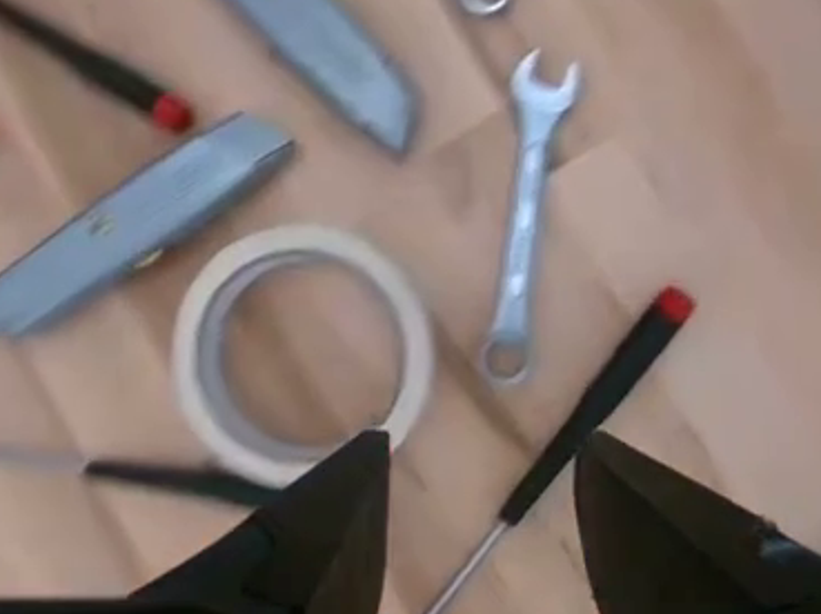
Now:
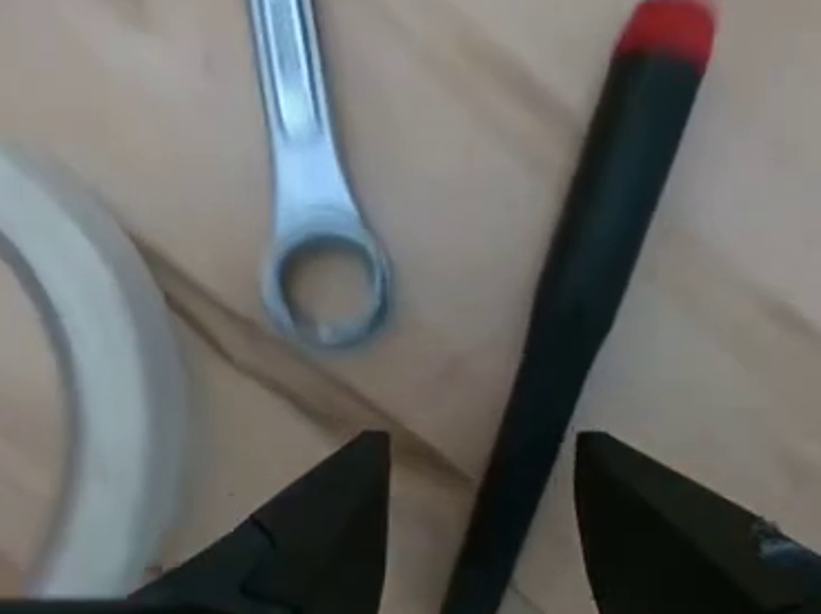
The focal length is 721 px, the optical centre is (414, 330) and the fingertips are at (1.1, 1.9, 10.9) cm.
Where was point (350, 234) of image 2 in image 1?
[519, 343]
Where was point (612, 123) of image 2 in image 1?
[634, 338]
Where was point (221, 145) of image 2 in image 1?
[477, 287]
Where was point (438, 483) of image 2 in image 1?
[521, 451]
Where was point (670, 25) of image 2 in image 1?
[673, 305]
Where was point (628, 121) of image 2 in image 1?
[645, 336]
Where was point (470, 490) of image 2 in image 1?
[533, 458]
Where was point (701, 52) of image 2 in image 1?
[682, 318]
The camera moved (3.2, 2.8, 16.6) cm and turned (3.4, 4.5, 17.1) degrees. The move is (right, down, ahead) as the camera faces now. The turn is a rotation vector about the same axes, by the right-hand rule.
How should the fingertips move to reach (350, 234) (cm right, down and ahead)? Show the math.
Match in image 1: (519, 343)
Lens distortion: small
With the camera's turn undone = (519, 343) rotated by (-3.4, -4.5, -17.1) degrees = (468, 362)
Disparity in y = 362 - 234 = 128 px
Pixels from centre = 362 - 330 = 32 px
Depth = (focal length * move down - pixels from centre * move ahead) / disparity = (721 * 2.8 - 32 * 16.6) / 128 = (2018.8 - 531.2) / 128 = 1487.6 / 128 = 11.6 cm
Right of the camera = (x - centre x) * depth / focal length = (350 - 414) * 11.6 / 721 = -1.0 cm
Down from the camera = (y - centre y) * depth / focal length = (234 - 330) * 11.6 / 721 = -1.5 cm
Offset = (right, down, depth) - fingertips = (-1.0, -1.5, 11.6) - (1.1, 1.9, 10.9) = (-2.1, -3.4, 0.7) cm
If I closed now, would that point be between the fingertips? no
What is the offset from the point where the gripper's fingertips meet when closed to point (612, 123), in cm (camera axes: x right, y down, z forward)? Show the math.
Match in image 1: (634, 338)
Lens distortion: small
With the camera's turn undone = (634, 338) rotated by (-3.4, -4.5, -17.1) degrees = (573, 324)
Disparity in y = 324 - 123 = 201 px
Pixels from centre = 324 - 330 = -6 px
Depth = (focal length * move down - pixels from centre * move ahead) / disparity = (721 * 2.8 - (-6) * 16.6) / 201 = (2018.8 - (-99.6)) / 201 = 2118.4 / 201 = 10.5 cm
Right of the camera = (x - centre x) * depth / focal length = (612 - 414) * 10.5 / 721 = 2.9 cm
Down from the camera = (y - centre y) * depth / focal length = (123 - 330) * 10.5 / 721 = -3.0 cm
Offset = (right, down, depth) - fingertips = (2.9, -3.0, 10.5) - (1.1, 1.9, 10.9) = (1.8, -4.9, -0.4) cm
If I closed now, would that point be between the fingertips? no
